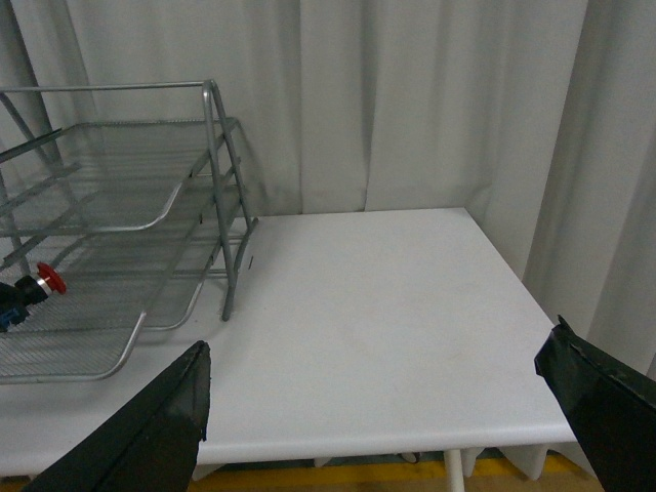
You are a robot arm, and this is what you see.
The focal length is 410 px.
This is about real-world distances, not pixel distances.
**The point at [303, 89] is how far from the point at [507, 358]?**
Approx. 47.7 cm.

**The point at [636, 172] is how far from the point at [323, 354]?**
Approx. 56.4 cm.

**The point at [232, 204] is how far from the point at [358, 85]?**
Approx. 27.1 cm.

